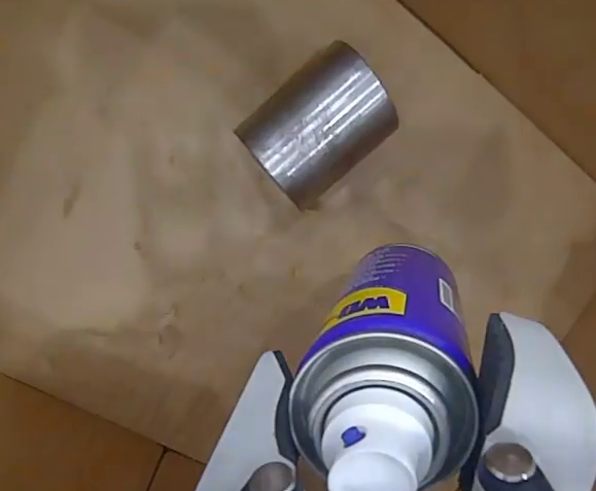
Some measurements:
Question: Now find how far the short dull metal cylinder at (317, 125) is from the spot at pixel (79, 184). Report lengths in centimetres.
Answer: 10.2

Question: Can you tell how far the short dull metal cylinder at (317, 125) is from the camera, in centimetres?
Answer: 19.4

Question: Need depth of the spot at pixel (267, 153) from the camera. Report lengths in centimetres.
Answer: 19.5

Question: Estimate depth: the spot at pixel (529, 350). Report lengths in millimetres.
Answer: 90

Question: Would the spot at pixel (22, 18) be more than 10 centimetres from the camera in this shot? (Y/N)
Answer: Y

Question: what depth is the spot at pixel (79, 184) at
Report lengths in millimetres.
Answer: 227

